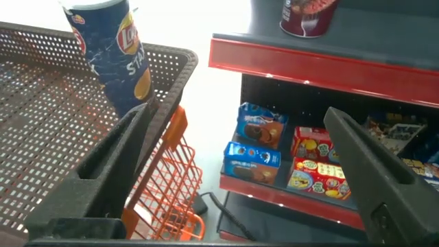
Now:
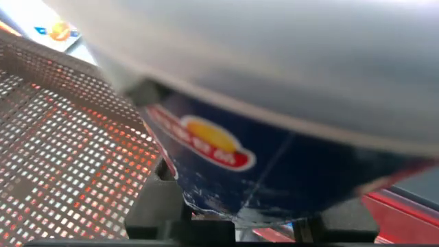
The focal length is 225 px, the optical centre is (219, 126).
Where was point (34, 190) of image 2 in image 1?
[23, 124]
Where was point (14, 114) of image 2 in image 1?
out of view
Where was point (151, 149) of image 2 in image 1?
hidden
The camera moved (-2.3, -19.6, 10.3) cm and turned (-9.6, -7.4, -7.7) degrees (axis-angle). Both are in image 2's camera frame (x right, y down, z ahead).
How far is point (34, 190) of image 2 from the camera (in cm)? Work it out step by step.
Same point in image 1: (23, 124)
Lens distortion: small
Without the rotation = (23, 124) rotated by (9.6, 7.4, 7.7) degrees = (70, 65)
Shift in y = 65 - 190 = -125 px
Pixels from centre = 65 - 126 = -61 px
Depth = (focal length · move down - pixels from centre · move ahead) / shift = (225 · (-19.6) - (-61) · 10.3) / (-125) = (-4410 - (-628.3)) / (-125) = -3781.7 / (-125) = 30.3 cm
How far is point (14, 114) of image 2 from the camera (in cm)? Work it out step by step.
Same point in image 1: out of view, so can't triangulate
Depth ≈ 35.2 cm
